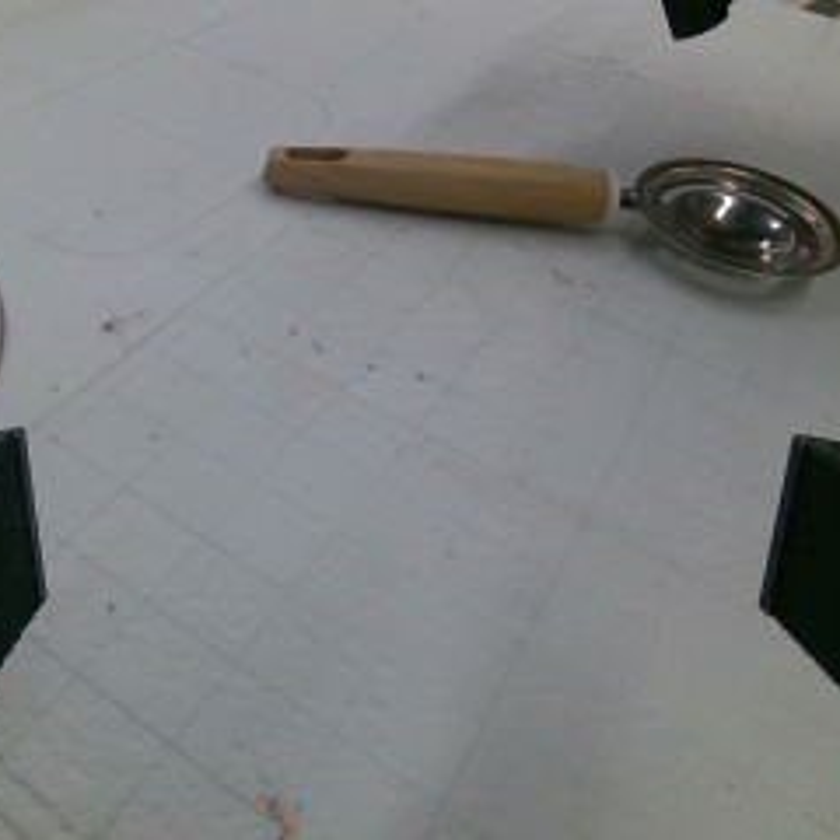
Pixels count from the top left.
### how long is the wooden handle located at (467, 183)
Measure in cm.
12.6 cm, roughly.

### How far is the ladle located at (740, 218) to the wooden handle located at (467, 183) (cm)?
About 10.7 cm apart.

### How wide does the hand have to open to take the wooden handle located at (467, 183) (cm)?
About 2.0 cm across.

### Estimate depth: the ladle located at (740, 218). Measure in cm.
28.4 cm.

